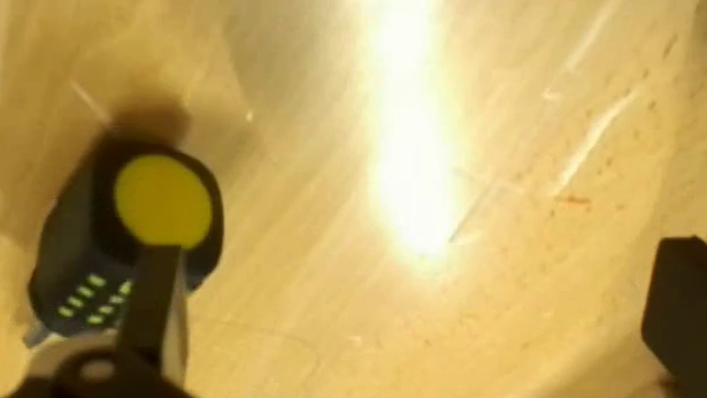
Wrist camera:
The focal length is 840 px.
In this image, the depth of the spot at pixel <286, 188> is roughly 225 mm.
The distance from the camera to the spot at pixel <228, 312> is 267 mm.
Of the two, the spot at pixel <392, 161> and the spot at pixel <260, 75>, the one nearest the camera is the spot at pixel <260, 75>.
